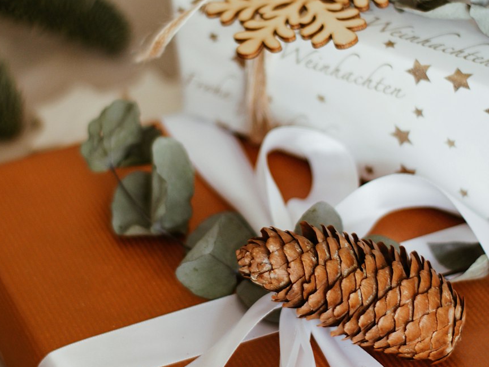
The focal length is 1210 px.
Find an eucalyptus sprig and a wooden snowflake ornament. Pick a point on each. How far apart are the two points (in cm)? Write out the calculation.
Eucalyptus sprig: at (142, 187), depth ≈ 45.8 cm
Wooden snowflake ornament: at (302, 7), depth ≈ 45.3 cm
Difference in the image plane ≈ 9.1 cm
Depth difference = 45.8 - 45.3 = 0.5 cm
Straight-line distance = √(difference in the image plane² + depth difference²) = √(9.1² + 0.5²) = 9.1 cm
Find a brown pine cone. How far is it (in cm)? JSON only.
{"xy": [358, 289], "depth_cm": 39.6}
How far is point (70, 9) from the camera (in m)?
0.570
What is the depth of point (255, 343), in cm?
42.2
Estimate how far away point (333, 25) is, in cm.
44.3
